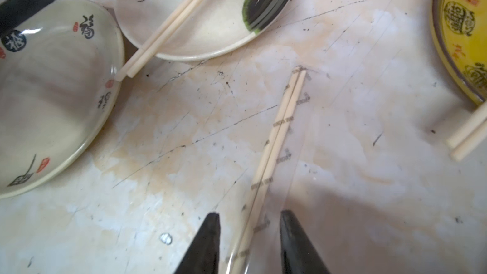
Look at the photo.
To reach the cream plate near (31,94), the hand has to go left.
In the pointing direction, the distance still to close between the jaws and the cream plate near (31,94) is 97 mm.
For pointing at the cream plate near (31,94), the required shift in the wrist image is up.
